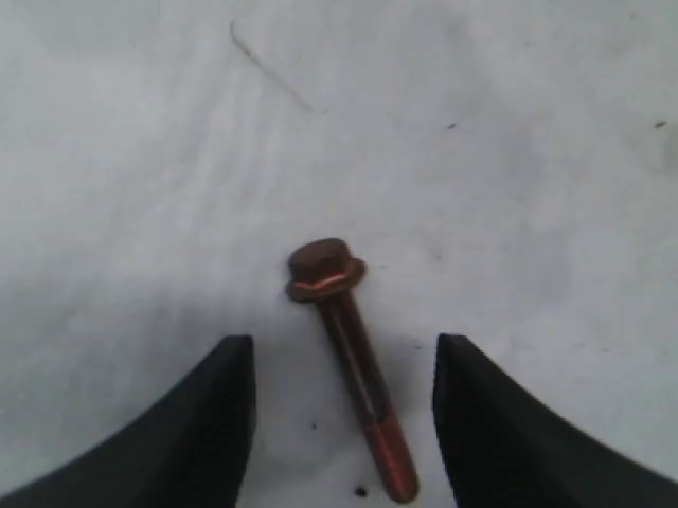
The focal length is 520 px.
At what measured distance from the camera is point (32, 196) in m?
0.117

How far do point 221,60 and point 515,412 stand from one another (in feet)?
0.351

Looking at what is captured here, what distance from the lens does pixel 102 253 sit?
12.3cm

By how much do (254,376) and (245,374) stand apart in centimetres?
1.6

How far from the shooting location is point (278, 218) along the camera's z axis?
140mm

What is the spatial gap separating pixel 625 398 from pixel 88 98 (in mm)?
198

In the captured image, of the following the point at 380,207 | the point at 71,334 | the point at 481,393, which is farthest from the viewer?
the point at 380,207

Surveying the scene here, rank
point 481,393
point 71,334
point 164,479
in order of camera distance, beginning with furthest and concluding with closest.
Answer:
point 71,334 → point 481,393 → point 164,479

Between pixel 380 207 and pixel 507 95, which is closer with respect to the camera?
pixel 380 207

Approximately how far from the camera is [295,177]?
142mm

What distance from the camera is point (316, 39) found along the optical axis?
0.147m

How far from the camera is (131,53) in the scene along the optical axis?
0.127m

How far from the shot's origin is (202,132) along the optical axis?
0.436 ft

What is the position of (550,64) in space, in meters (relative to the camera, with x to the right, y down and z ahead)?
(0.073, -0.058, 0.182)

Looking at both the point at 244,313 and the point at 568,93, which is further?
the point at 568,93

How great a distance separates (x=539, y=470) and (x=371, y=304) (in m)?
0.085

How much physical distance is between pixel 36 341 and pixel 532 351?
0.472 ft

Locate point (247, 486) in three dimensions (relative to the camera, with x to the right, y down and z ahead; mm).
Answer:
(-24, 65, 135)

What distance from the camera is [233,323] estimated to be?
0.441 feet

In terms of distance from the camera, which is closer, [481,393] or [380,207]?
[481,393]

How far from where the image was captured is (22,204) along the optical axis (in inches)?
4.59

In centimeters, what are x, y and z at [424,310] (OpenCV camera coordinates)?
(2.6, 2.4, 15.8)

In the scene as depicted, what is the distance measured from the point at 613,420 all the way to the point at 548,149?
10.0cm
